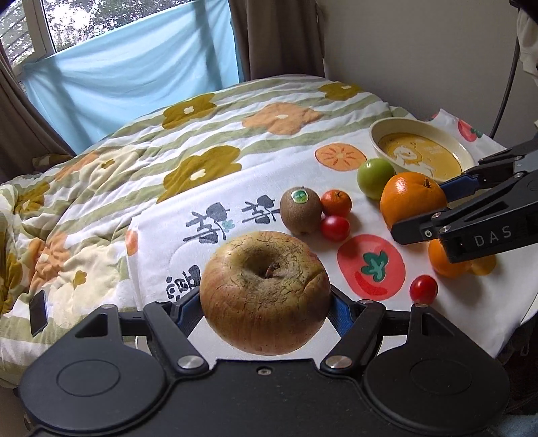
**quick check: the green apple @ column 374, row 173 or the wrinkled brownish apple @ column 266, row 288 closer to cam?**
the wrinkled brownish apple

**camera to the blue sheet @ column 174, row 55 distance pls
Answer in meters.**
1.131 meters

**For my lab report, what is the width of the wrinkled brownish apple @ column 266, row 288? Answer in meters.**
0.063 meters

